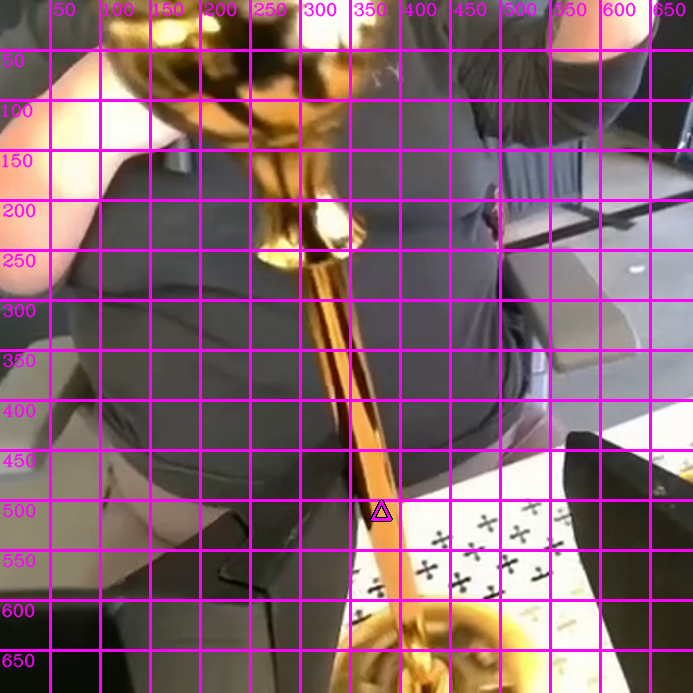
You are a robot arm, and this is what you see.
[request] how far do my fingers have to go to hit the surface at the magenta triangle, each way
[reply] left 1.6 centimetres, down 0.3 centimetres, back 1.2 centimetres
